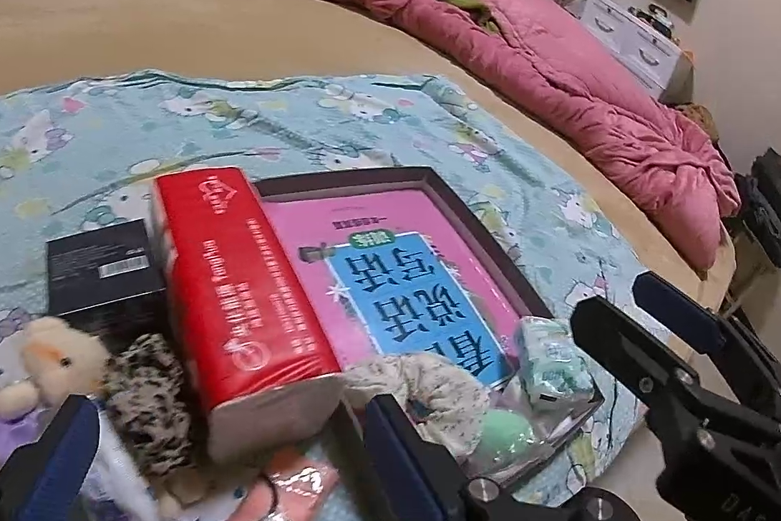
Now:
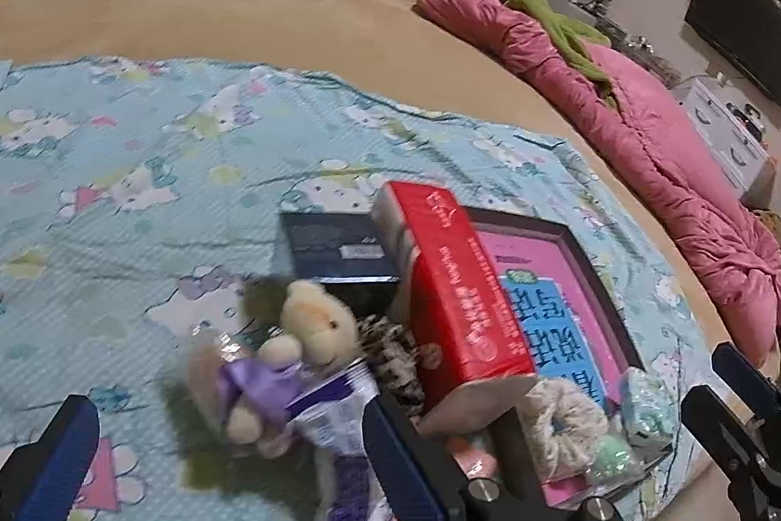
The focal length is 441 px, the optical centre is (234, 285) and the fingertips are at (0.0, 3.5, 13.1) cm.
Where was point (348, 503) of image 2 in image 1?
out of view
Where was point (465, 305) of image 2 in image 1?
[228, 306]
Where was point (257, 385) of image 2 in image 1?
out of view
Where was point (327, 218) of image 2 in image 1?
[95, 237]
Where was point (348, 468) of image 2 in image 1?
[103, 513]
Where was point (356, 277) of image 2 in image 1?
[111, 298]
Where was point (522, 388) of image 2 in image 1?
[330, 387]
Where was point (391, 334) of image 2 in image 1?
[129, 360]
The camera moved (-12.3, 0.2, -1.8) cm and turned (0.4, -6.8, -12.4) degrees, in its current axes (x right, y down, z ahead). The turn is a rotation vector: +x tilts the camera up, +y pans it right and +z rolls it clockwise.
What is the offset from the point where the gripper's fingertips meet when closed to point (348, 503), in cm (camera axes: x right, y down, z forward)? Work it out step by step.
Match in image 1: out of view, so can't triangulate
Depth by eye ~ 21.2 cm
Right of the camera ~ 6.2 cm
Down from the camera ~ 11.8 cm
Offset = (right, down, depth) - fingertips = (6.2, 11.8, 21.2) - (0.0, 3.5, 13.1) = (6.2, 8.3, 8.1) cm
Would the fingertips close on that exact spot? no
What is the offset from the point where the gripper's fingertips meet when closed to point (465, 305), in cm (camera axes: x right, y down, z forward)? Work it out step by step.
Match in image 1: (228, 306)
Lens distortion: too large to triangulate
Depth by eye ~ 24.9 cm
Right of the camera ~ 14.5 cm
Down from the camera ~ 1.2 cm
Offset = (right, down, depth) - fingertips = (14.5, 1.2, 24.9) - (0.0, 3.5, 13.1) = (14.5, -2.3, 11.8) cm
Would the fingertips close on that exact spot? no
